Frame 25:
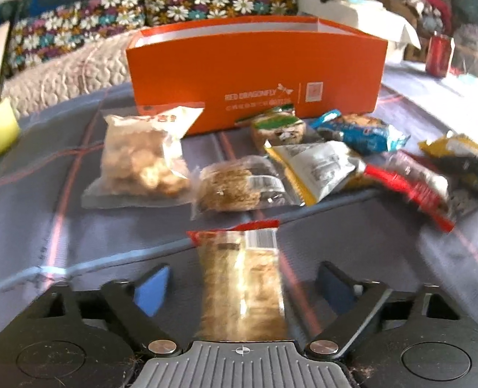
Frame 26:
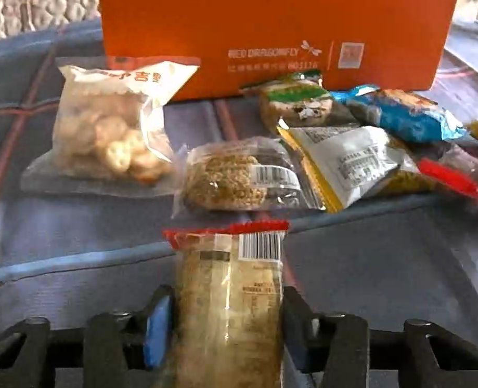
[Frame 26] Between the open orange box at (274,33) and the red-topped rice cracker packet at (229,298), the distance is 21 centimetres.
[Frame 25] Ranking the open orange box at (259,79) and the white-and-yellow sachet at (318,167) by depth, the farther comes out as the open orange box.
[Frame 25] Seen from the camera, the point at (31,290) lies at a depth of 15 centimetres.
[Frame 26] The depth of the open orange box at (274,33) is 26 centimetres.
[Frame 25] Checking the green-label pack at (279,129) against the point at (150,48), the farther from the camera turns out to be the green-label pack at (279,129).
